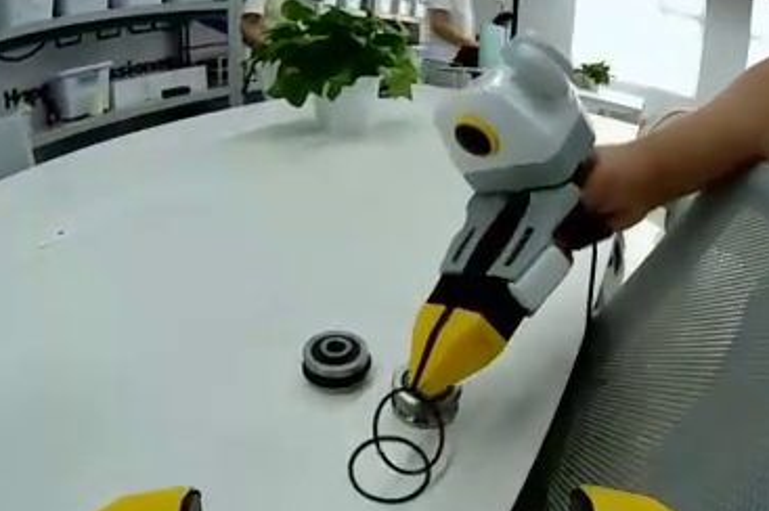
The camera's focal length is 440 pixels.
Input: Where along the depth axis is the potted plant, counting from the camera? (Unit: inches) Use a full sentence.
Output: From where the picture was taken, the potted plant is about 31.6 inches away.
Input: how wide the metal wheel is? (Unit: inches) Use a full sentence.
Output: The width of the metal wheel is 1.7 inches.
Input: Estimate the distance that separates the potted plant seen at x=336, y=51 and the metal wheel seen at x=336, y=359. (Unit: inches) Use a full sentence.
Output: The vector from the potted plant to the metal wheel has a length of 30.0 inches.
